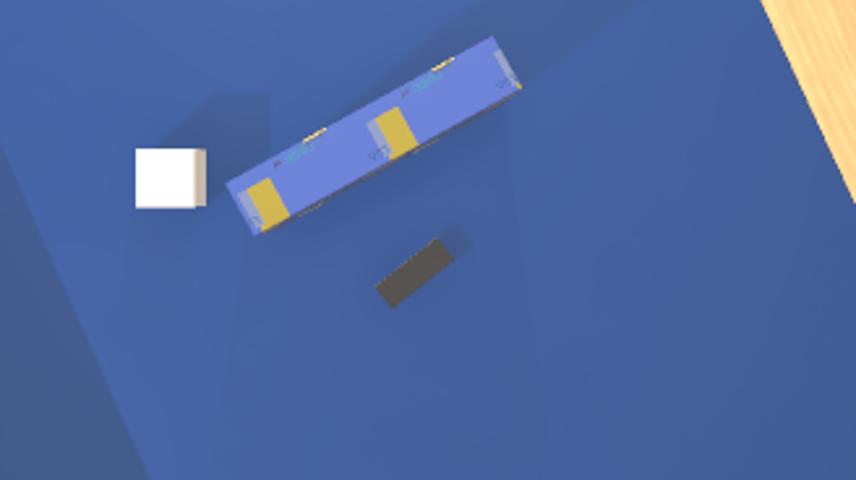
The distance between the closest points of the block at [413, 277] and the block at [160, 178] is 149 mm.
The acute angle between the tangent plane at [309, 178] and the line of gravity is 90°.
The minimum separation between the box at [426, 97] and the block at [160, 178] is 37 mm.
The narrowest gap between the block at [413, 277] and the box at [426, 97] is 67 mm.
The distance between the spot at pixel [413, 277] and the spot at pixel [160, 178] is 208 mm.
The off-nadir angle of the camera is 3°.
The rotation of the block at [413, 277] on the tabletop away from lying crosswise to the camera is 38°.
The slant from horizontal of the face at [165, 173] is 0°.
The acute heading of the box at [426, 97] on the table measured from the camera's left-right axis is 29°.
